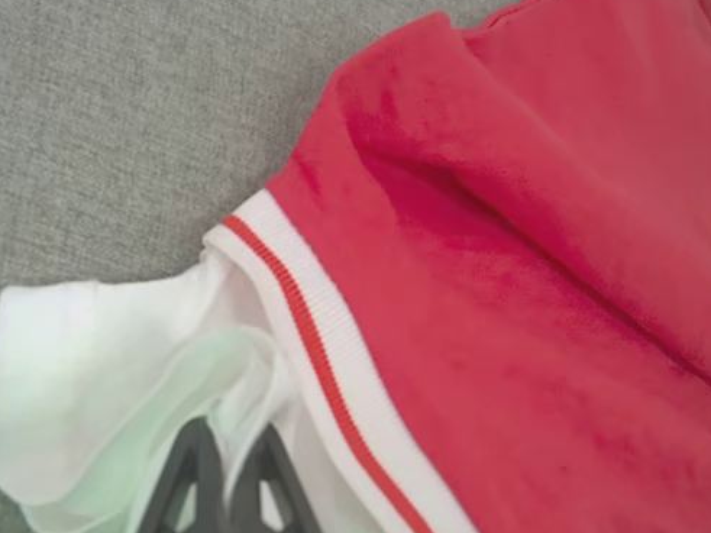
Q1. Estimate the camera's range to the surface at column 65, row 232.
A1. Approximately 13.6cm.

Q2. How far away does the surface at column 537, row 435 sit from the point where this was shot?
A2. Approximately 17.0cm.

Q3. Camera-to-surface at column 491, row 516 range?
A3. Approximately 12.8cm.

